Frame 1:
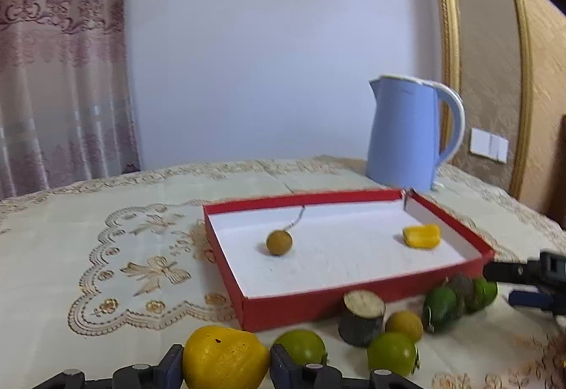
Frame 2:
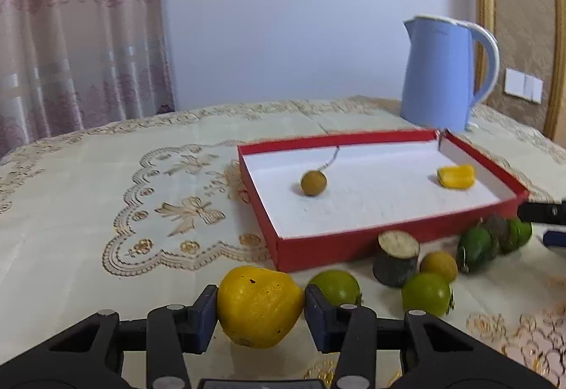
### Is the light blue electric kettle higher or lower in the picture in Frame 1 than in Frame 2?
lower

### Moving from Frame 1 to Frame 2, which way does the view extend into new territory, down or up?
down

